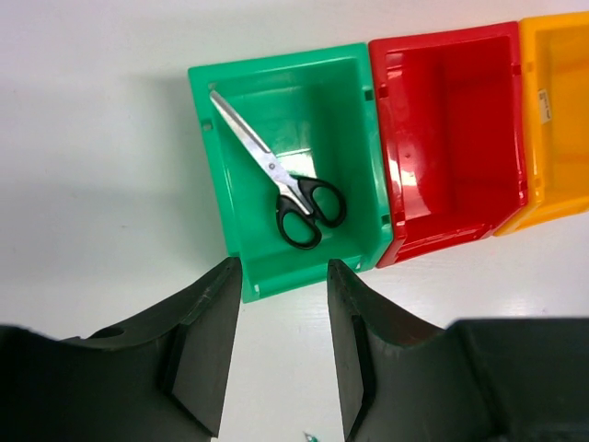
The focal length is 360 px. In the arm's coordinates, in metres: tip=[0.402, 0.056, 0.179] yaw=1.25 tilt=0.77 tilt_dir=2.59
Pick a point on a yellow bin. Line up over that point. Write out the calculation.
Yellow bin: at (561, 166)
Going straight down, the gripper lands at: (248, 217)
Gap right in the image ≈ 0.323 m
Gap up in the image ≈ 0.045 m
Image right, in the arm's axes = (cos(yaw), sin(yaw)) = (cos(1.25), sin(1.25)) = (0.315, 0.949)
Image up, in the arm's axes = (-sin(yaw), cos(yaw)) = (-0.949, 0.315)
Move = gap right · image right + gap up · image up = 0.323 · (0.315, 0.949) + 0.045 · (-0.949, 0.315) = (0.059, 0.321) m
Goal = tip + move = (0.402, 0.056) + (0.059, 0.321) = (0.461, 0.377) m
Distance to move = √(0.059² + 0.321²) = 0.326 m
Lined up before the move (within 0.02 m)? 0.326 ≥ 0.02, so no
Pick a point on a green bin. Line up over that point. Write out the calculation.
Green bin: at (354, 138)
Going straight down, the gripper lands at: (248, 217)
Gap right in the image ≈ 0.077 m
Gap up in the image ≈ 0.064 m
Image right, in the arm's axes = (cos(yaw), sin(yaw)) = (cos(1.25), sin(1.25)) = (0.315, 0.949)
Image up, in the arm's axes = (-sin(yaw), cos(yaw)) = (-0.949, 0.315)
Move = gap right · image right + gap up · image up = 0.077 · (0.315, 0.949) + 0.064 · (-0.949, 0.315) = (-0.036, 0.093) m
Goal = tip + move = (0.402, 0.056) + (-0.036, 0.093) = (0.366, 0.149) m
Distance to move = √((-0.036)² + 0.093²) = 0.100 m
Lined up before the move (within 0.02 m)? 0.100 ≥ 0.02, so no
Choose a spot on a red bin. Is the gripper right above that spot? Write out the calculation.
Red bin: at (451, 138)
Going straight down, the gripper lands at: (248, 217)
Gap right in the image ≈ 0.192 m
Gap up in the image ≈ 0.071 m
Image right, in the arm's axes = (cos(yaw), sin(yaw)) = (cos(1.25), sin(1.25)) = (0.315, 0.949)
Image up, in the arm's axes = (-sin(yaw), cos(yaw)) = (-0.949, 0.315)
Move = gap right · image right + gap up · image up = 0.192 · (0.315, 0.949) + 0.071 · (-0.949, 0.315) = (-0.007, 0.205) m
Goal = tip + move = (0.402, 0.056) + (-0.007, 0.205) = (0.395, 0.261) m
Distance to move = √((-0.007)² + 0.205²) = 0.205 m
Lined up (within 0.02 m)? 0.205 ≥ 0.02, so no
